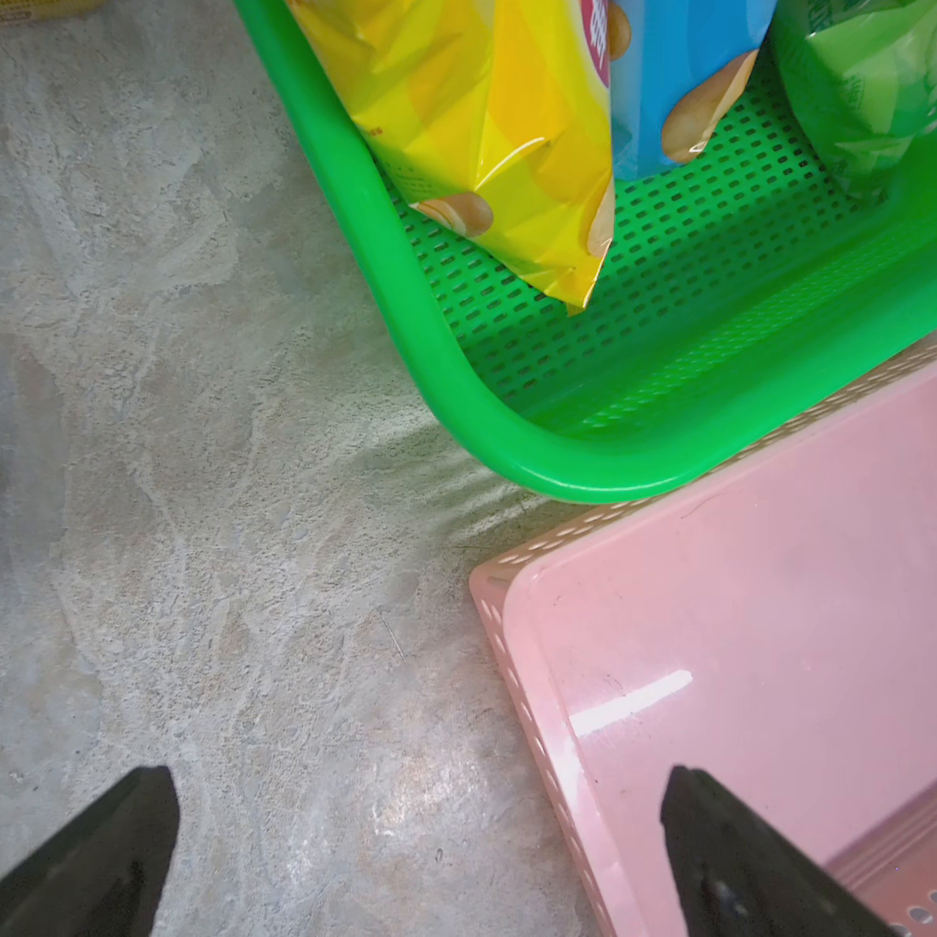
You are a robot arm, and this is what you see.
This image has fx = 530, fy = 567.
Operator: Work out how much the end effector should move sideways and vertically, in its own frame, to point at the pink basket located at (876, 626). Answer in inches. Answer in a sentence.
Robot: The alignment correction needed for the pink basket located at (876, 626) in the gripper frame is 9.6 inches to the right and 4.1 inches down.
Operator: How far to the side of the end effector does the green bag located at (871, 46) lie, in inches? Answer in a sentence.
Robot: The left/right gap between the gripper fingers and the green bag located at (871, 46) measures 6.7 inches to the right.
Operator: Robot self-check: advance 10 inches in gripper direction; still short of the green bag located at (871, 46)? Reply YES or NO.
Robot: NO
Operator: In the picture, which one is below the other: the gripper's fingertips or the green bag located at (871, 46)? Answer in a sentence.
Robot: The gripper's fingertips appear below the green bag located at (871, 46) in the picture.
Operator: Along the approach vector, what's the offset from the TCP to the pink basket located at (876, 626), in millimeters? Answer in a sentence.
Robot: The forward distance from the fingertips along the gripper's pointing direction to the pink basket located at (876, 626) is 159 millimeters.
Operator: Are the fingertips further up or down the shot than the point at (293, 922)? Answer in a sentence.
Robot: In the shot, the fingertips appear further up.
